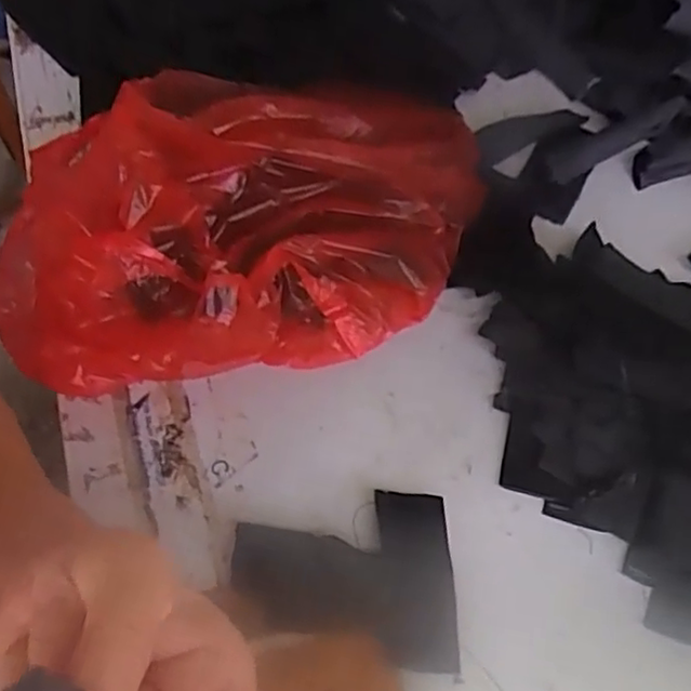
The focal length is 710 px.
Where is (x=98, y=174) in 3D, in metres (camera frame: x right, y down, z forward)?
(-0.169, -0.116, 0.478)

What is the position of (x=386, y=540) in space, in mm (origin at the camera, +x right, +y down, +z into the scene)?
(27, 133, 476)

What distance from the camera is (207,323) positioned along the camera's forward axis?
48.7 centimetres

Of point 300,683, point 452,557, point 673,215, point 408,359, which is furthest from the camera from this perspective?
point 673,215

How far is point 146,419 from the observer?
506 millimetres

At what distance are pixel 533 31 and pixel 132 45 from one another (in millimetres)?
412

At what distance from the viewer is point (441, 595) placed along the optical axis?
464 millimetres

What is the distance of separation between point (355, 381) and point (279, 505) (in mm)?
113

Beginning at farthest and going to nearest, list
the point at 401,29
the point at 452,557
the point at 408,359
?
the point at 401,29, the point at 408,359, the point at 452,557

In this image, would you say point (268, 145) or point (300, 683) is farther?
point (268, 145)

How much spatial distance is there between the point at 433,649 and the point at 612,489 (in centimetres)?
16.4

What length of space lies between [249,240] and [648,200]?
37.8 cm

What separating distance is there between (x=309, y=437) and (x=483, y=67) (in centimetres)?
42.7

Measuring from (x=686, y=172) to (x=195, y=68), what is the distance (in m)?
0.441

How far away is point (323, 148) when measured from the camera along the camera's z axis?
0.497 metres

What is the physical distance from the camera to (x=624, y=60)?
0.713 m

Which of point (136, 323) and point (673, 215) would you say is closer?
point (136, 323)

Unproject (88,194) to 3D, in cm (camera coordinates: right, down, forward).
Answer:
(-17.8, -10.4, 48.2)

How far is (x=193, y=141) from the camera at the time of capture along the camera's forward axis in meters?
0.480

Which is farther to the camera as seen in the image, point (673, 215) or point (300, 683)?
point (673, 215)

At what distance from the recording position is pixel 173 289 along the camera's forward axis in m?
0.519

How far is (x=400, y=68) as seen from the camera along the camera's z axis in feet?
2.338

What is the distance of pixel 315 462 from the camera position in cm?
50.5
